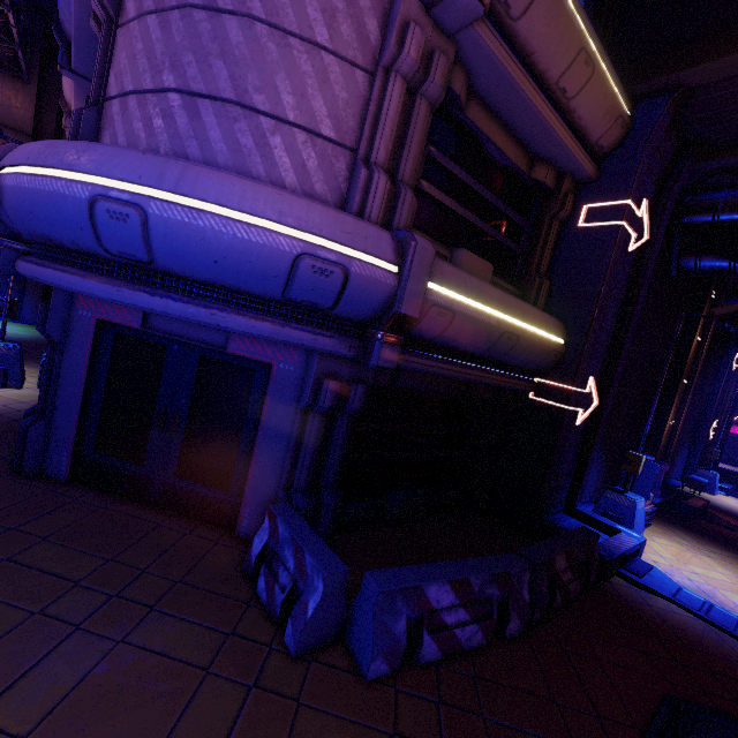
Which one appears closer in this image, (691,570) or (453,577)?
(453,577)

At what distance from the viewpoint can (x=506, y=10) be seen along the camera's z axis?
516cm

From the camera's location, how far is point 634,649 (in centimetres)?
516

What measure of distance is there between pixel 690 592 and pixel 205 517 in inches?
355

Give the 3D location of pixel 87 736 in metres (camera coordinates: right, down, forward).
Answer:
(-2.07, 2.70, 2.71)

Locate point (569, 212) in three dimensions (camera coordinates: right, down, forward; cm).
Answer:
(432, -337, 796)

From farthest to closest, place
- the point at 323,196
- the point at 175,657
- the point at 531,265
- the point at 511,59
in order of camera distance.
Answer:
the point at 531,265
the point at 511,59
the point at 323,196
the point at 175,657

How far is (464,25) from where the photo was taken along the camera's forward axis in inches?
194

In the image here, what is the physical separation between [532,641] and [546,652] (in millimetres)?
178

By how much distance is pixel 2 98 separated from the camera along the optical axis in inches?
598

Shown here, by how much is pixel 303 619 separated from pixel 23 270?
5481mm

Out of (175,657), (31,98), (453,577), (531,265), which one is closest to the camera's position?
(175,657)

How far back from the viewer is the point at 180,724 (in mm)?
2930

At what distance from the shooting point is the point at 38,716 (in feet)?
9.04

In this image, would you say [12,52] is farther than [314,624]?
Yes

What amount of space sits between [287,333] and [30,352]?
13629 mm

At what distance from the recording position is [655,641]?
5.45m

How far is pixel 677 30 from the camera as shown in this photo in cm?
684

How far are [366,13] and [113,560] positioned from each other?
750 centimetres

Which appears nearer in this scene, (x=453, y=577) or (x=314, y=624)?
(x=314, y=624)

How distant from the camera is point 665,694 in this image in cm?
445

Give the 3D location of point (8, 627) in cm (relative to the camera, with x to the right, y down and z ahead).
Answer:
(-327, 235, 335)

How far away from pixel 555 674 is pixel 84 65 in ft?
46.2
